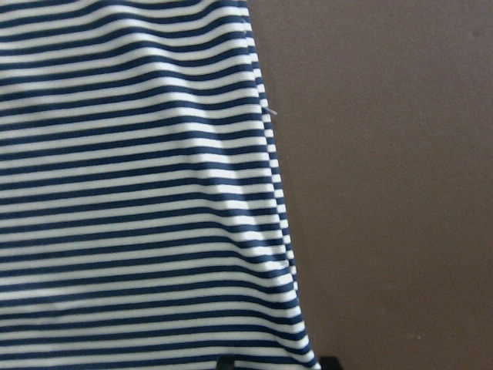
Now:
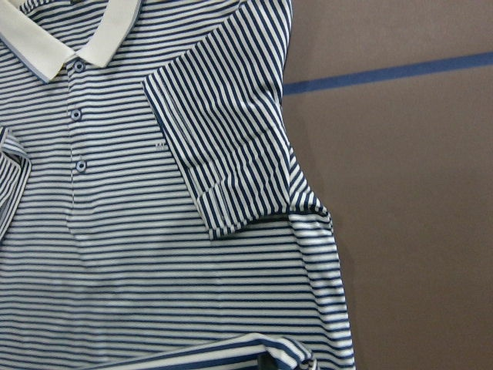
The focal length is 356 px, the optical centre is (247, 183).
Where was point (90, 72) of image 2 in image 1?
out of view
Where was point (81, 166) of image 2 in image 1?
out of view
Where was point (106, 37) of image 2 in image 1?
out of view
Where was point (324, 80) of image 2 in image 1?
out of view
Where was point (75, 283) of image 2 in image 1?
out of view
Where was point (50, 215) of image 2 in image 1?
out of view
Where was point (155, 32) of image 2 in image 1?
out of view
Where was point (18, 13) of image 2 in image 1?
out of view
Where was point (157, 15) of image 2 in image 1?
out of view
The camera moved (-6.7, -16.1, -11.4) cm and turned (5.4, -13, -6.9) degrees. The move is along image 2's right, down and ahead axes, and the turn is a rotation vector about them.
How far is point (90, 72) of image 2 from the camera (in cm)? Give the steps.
Match in image 1: out of view, so can't triangulate
Depth ≈ 35.0 cm
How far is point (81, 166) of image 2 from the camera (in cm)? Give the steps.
Match in image 1: out of view, so can't triangulate
Depth ≈ 34.2 cm
